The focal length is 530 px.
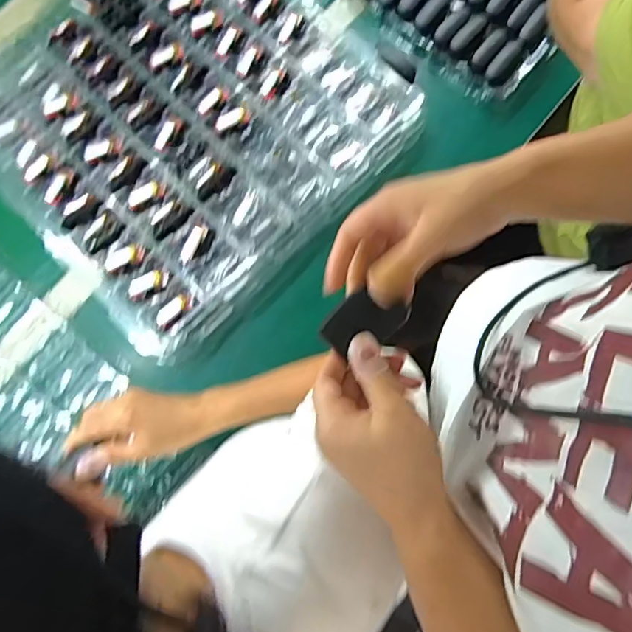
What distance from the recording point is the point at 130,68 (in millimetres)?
703

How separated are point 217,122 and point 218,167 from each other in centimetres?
5.7

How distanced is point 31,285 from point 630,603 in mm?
701

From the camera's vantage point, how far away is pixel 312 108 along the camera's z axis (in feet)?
2.232

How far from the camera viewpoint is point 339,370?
368mm

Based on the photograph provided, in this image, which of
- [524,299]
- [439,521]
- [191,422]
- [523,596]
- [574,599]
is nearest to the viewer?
[574,599]

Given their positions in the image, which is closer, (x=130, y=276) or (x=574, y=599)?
(x=574, y=599)

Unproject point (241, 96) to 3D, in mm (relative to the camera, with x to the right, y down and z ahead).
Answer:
(-92, -277, 666)

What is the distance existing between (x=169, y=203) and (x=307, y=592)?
0.476 metres

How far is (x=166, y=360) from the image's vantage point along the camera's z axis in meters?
0.648

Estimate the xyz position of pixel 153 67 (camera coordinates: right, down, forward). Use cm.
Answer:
(-21.0, -32.4, 69.4)

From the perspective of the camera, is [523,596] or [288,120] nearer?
[523,596]

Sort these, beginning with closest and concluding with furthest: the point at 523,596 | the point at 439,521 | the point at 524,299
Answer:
1. the point at 523,596
2. the point at 439,521
3. the point at 524,299

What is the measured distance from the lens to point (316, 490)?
1.182 ft

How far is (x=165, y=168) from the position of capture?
67.2cm

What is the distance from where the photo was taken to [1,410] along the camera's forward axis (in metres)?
0.706

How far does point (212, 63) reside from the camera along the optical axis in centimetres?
68.3

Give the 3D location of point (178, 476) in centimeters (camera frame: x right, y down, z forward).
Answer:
(-15.8, 18.6, 65.4)

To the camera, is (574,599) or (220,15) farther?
(220,15)

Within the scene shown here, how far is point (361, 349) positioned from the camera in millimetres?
344

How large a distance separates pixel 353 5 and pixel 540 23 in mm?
260

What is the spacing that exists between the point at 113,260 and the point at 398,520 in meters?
0.481

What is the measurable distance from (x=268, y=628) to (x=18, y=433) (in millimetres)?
482
